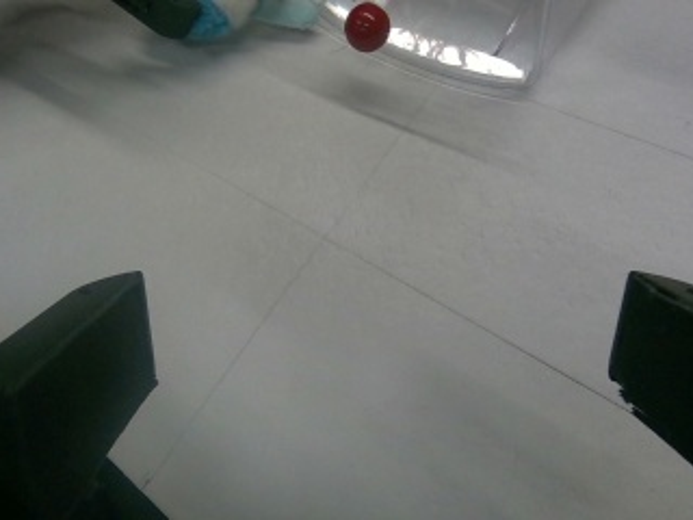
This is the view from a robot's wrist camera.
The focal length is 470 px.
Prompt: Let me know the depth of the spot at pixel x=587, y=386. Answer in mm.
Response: The camera is 147 millimetres from the spot at pixel x=587, y=386.

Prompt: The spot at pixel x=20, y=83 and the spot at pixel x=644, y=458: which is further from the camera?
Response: The farther one is the spot at pixel x=20, y=83.

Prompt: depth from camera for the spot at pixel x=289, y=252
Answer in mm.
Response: Its depth is about 184 millimetres.

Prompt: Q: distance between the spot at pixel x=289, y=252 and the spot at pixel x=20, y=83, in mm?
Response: Best guess: 195 millimetres.

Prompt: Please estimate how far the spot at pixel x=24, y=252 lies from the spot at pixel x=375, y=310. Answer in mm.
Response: 161 millimetres or so.

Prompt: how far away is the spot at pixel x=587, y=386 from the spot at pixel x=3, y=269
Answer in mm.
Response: Looks like 239 millimetres.

